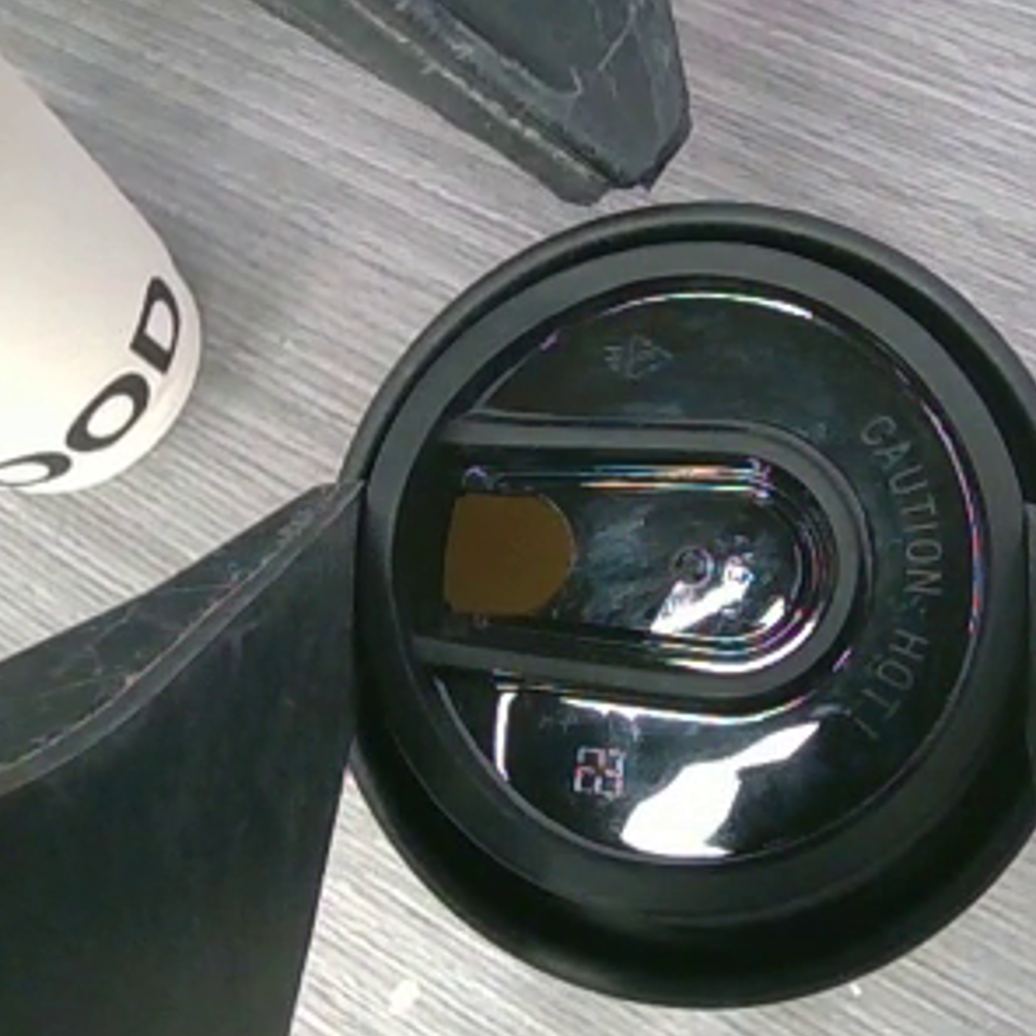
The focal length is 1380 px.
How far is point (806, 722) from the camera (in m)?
0.135
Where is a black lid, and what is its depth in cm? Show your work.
Pixel: (701, 474)
Edge pixels: (640, 994), (757, 212)
Size in the image = √((757 − 640)² + (994 − 212)²) = 791 px
Actual size ≈ 8.3 cm
Depth = focal length × actual size / size in the image = 1380 × 8.3 / 791 = 14.5 cm
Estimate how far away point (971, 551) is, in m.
0.138
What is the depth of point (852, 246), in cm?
15.2
